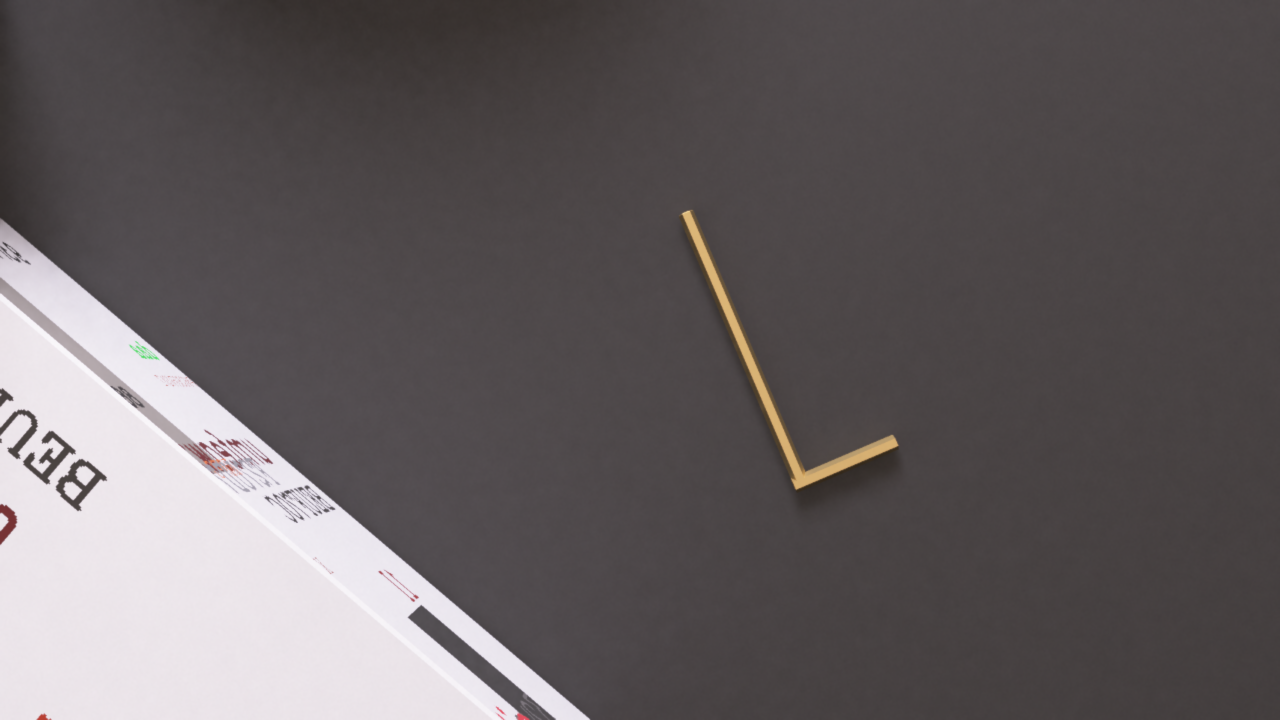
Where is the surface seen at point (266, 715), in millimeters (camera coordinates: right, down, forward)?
(-69, 65, 351)

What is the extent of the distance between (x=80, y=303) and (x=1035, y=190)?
8.31 inches

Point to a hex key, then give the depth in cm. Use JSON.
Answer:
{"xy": [761, 383], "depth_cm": 42.5}

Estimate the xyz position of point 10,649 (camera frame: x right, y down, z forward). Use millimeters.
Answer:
(-116, 53, 351)

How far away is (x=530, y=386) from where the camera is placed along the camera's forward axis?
1.404 ft

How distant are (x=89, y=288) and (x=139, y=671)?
0.365 feet

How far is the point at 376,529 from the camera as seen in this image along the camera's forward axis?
0.427 metres

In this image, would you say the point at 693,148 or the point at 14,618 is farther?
the point at 693,148

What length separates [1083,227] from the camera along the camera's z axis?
42.9cm

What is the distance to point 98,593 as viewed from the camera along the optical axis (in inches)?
13.84

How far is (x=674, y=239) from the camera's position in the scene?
0.429m

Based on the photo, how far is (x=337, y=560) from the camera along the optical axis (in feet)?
1.212

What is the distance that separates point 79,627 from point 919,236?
0.652ft

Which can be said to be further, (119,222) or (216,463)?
(119,222)

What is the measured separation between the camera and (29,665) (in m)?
0.351

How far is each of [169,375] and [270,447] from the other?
0.029 meters

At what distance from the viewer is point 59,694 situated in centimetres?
35.1

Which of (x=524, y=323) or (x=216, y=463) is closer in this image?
(x=216, y=463)
